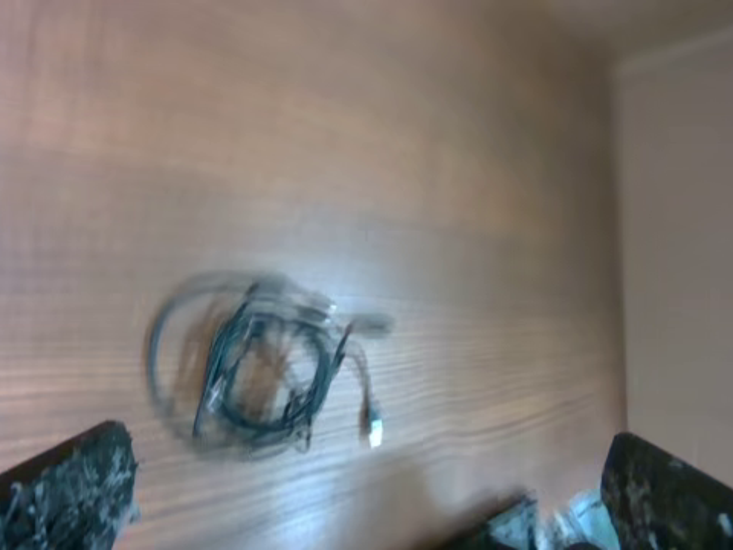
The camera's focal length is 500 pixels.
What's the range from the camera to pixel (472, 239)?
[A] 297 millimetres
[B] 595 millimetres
B

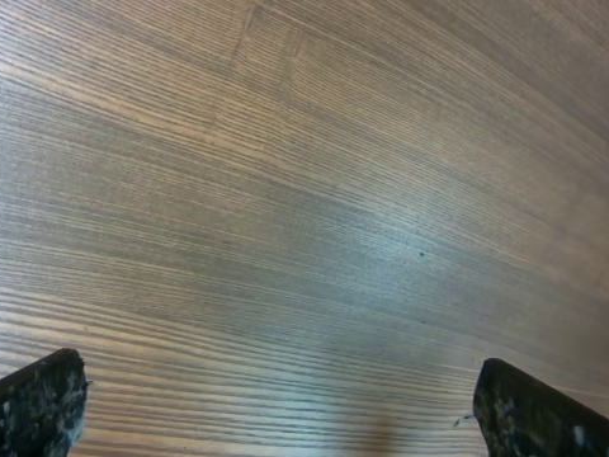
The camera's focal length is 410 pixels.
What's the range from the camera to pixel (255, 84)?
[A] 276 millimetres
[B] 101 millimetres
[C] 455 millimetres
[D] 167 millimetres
A

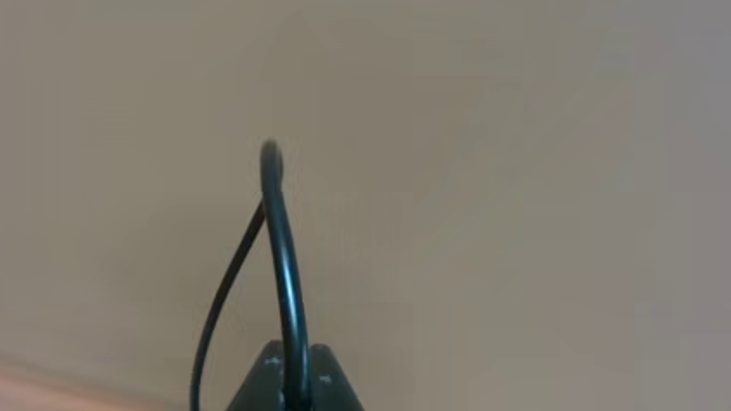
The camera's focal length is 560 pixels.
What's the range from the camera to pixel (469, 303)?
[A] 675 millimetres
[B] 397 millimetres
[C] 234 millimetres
B

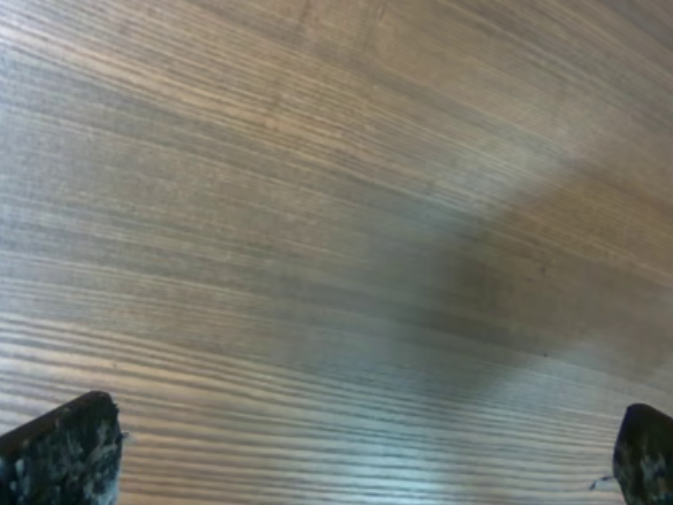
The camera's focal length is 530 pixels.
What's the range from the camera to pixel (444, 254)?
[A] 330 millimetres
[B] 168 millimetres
A

